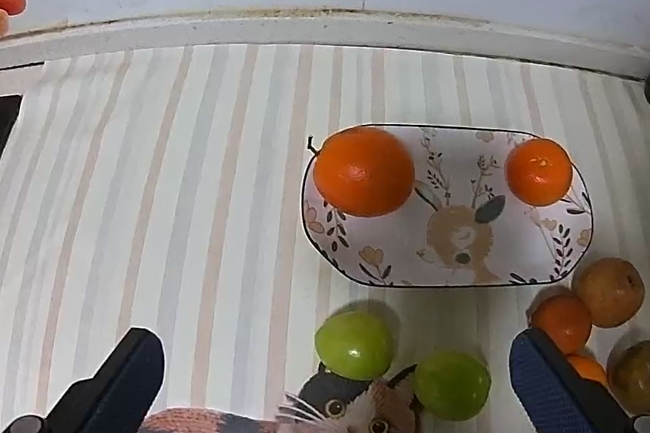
Q: If the gripper is at the image centre, which way, left or right, must it move in the image to get away from the deer-print plate near (460, 232)?
A: left
Q: A vertical line starts at the photo's centre and slides sideways. To cross the smaller orange near (562, 315) before reaching a side edge, which way should it slide, left or right?
A: right
Q: Would choosing the smaller orange near (562, 315) be an error if the request was for whichever of the smaller orange near (562, 315) and the green apple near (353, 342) is further left in the image?
A: yes
